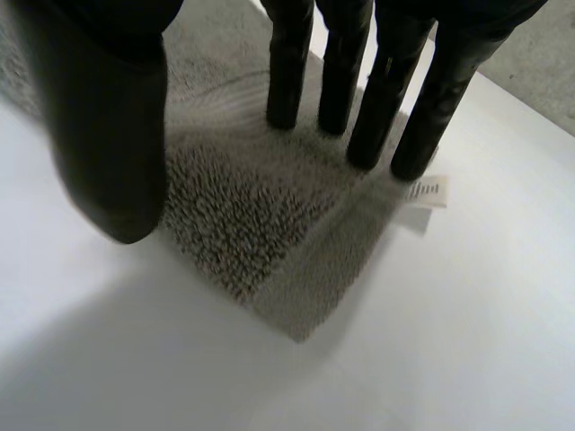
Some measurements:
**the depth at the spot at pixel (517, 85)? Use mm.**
The spot at pixel (517, 85) lies at roughly 504 mm from the camera.

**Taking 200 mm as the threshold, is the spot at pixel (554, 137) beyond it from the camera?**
Yes.

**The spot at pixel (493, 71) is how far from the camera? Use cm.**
From the lens, the spot at pixel (493, 71) is about 51.1 cm away.

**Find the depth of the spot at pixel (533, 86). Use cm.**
The distance between the lens and the spot at pixel (533, 86) is 49.4 cm.

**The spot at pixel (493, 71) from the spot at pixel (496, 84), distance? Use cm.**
A string stretched from the spot at pixel (493, 71) to the spot at pixel (496, 84) would measure 2.1 cm.

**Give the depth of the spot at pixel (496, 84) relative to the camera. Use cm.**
The camera is separated from the spot at pixel (496, 84) by 50.8 cm.

